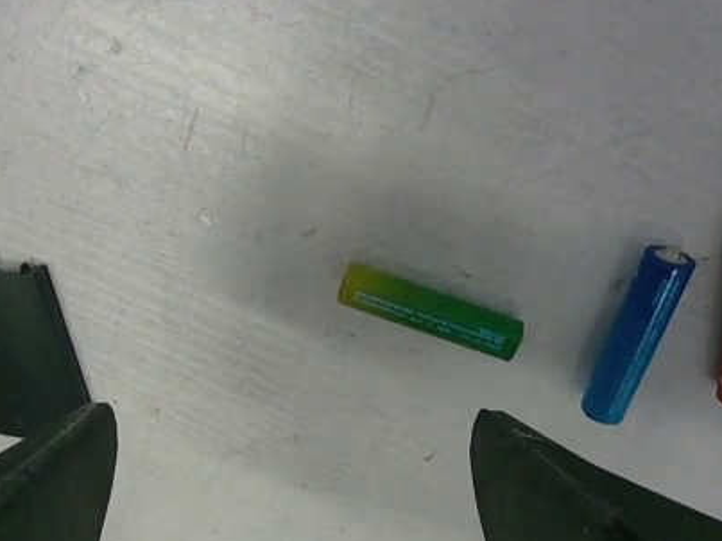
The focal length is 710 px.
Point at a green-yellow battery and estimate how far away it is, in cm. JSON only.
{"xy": [369, 291], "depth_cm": 16.1}
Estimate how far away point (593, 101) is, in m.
0.14
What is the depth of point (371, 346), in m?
0.18
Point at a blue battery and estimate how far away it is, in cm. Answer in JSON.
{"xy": [663, 273], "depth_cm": 14.3}
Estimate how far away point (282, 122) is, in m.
0.15
